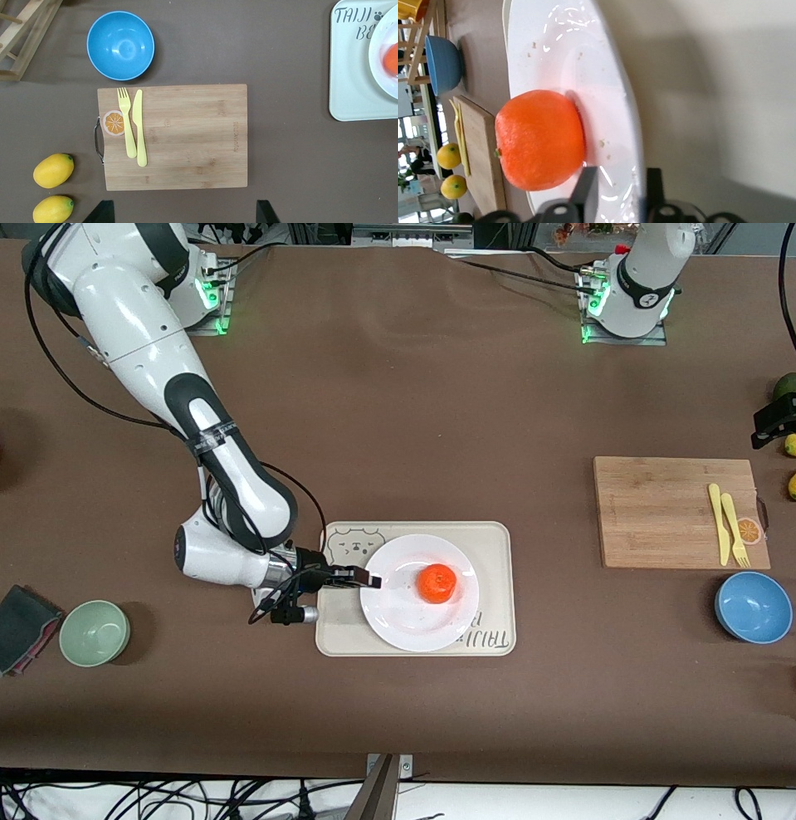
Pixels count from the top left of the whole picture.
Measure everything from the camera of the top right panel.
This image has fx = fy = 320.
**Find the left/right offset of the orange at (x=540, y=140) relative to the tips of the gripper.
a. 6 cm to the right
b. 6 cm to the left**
b

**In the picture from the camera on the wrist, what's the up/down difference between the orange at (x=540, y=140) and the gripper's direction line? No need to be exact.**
1 cm up

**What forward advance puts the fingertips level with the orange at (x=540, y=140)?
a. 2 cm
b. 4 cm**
b

